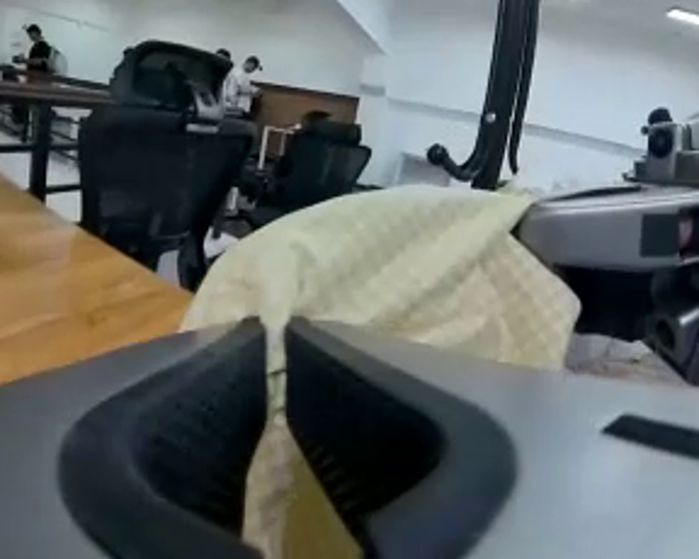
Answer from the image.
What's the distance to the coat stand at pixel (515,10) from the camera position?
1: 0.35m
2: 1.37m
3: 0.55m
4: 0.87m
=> 1
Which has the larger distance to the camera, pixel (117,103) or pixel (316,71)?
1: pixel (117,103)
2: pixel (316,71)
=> 2
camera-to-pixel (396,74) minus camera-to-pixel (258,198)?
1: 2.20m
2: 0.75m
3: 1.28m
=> 1
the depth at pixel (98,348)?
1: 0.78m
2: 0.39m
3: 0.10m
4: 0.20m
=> 2
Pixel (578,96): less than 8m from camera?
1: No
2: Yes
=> 2
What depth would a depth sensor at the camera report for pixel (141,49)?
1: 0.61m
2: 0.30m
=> 1
